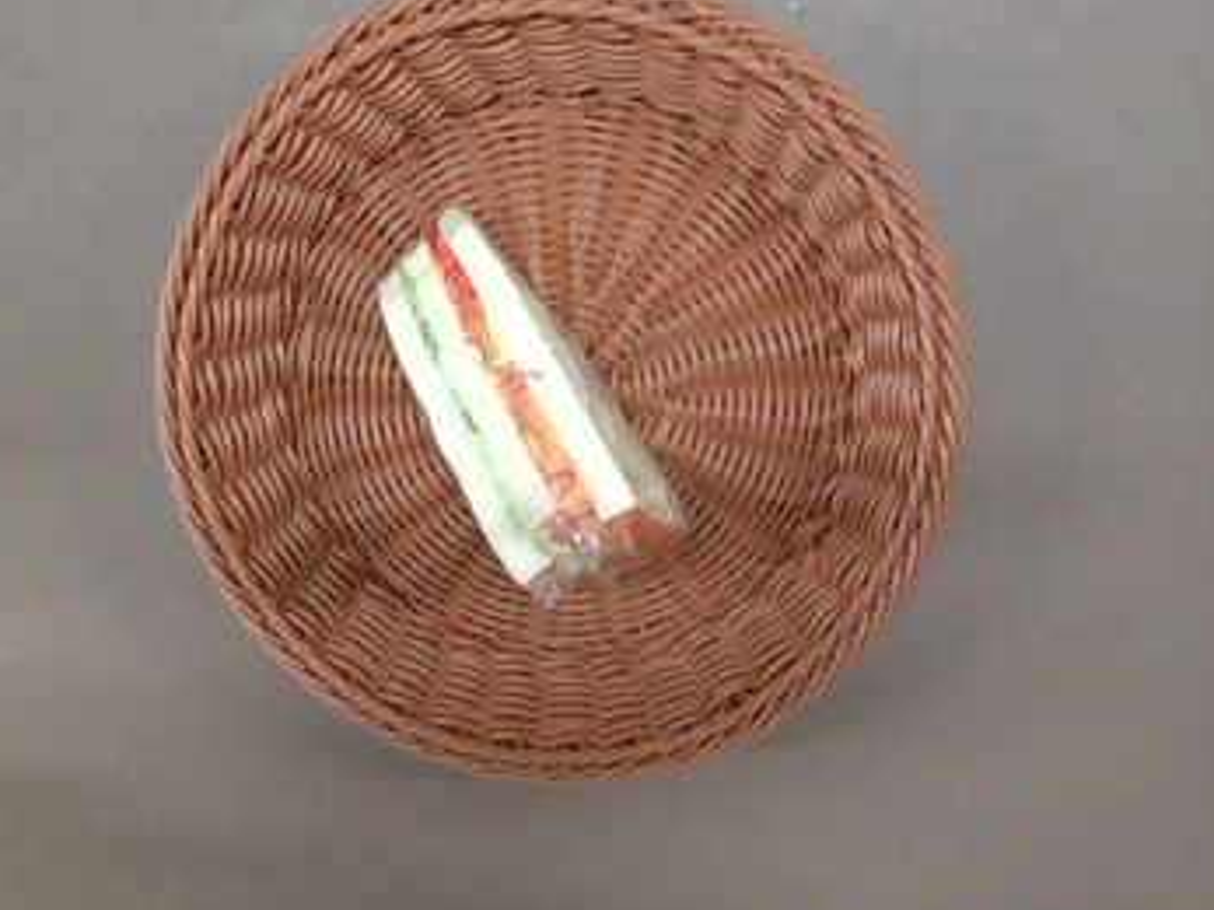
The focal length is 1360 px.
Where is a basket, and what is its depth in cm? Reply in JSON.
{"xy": [676, 173], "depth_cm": 50.3}
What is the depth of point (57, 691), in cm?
58.2
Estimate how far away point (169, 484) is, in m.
0.555
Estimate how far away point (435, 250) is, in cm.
48.9
